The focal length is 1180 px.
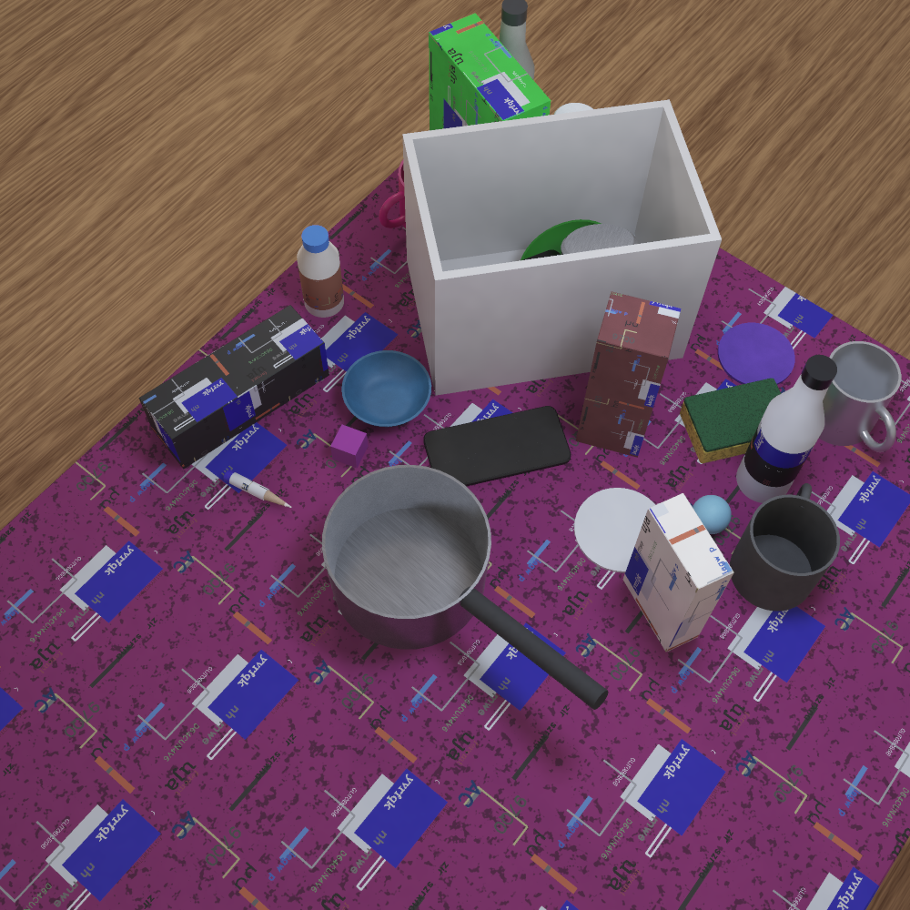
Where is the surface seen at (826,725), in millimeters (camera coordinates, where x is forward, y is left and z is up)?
(1195, -377, -274)

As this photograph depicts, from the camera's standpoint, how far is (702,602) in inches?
44.34

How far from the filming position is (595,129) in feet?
4.315

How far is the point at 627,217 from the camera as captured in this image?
4.801 feet

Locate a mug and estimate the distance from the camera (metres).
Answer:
[862, 381], 1.359 metres

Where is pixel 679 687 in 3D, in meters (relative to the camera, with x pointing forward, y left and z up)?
(1.212, -0.230, -0.239)

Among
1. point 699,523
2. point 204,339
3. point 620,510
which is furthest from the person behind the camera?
point 204,339

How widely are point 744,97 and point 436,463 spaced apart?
1.610 meters

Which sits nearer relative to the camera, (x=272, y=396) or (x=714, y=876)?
(x=714, y=876)

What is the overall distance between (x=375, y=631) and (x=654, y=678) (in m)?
0.292

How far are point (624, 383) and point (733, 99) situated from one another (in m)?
1.575

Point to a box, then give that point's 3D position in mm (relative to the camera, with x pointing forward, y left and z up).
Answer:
[626,372], at (1204, -175, 84)

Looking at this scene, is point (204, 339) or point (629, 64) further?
point (629, 64)

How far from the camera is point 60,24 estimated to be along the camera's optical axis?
2649mm

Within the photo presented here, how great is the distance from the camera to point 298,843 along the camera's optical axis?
3.717 ft

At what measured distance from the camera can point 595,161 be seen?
4.466ft

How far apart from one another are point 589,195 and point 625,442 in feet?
1.024

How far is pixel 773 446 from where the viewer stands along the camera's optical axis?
1.218m

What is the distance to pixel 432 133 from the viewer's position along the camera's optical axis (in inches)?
50.40
